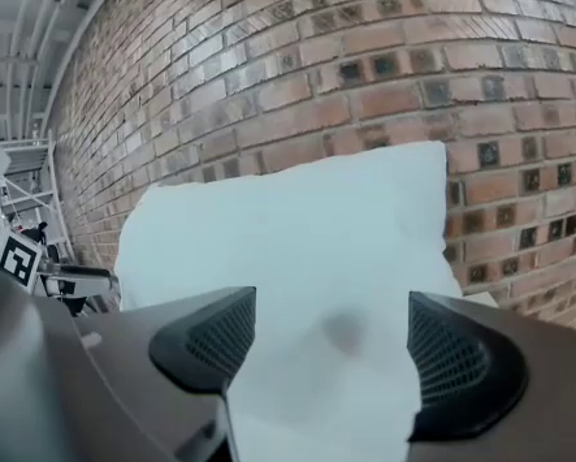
Prompt: Order the spot at pixel (286, 128) and the spot at pixel (366, 67) by distance to the camera: which is closest? Reply in plain English.
Response: Of the spot at pixel (286, 128) and the spot at pixel (366, 67), the camera is closer to the spot at pixel (366, 67).

Prompt: From the camera, how far is the spot at pixel (471, 124)? Reply in plain English.
Response: The camera is separated from the spot at pixel (471, 124) by 0.203 m.

Prompt: Between the spot at pixel (276, 129) and the spot at pixel (453, 141), which is further from where the shot was taken? Reply in plain English.
Response: Between the spot at pixel (453, 141) and the spot at pixel (276, 129), the one lying at greater depth is the spot at pixel (276, 129).

